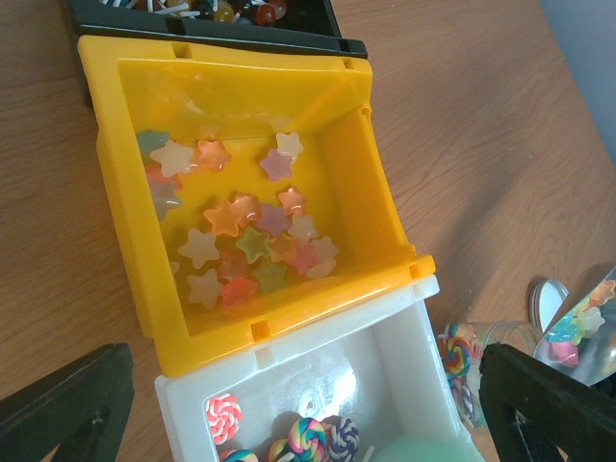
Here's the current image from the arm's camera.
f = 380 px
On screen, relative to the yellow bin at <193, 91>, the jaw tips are lower.
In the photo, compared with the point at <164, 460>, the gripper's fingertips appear higher.
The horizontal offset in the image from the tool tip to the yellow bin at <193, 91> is 0.05 m left.
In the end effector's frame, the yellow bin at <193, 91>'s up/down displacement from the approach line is 0.06 m up.
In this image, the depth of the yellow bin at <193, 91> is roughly 0.17 m.
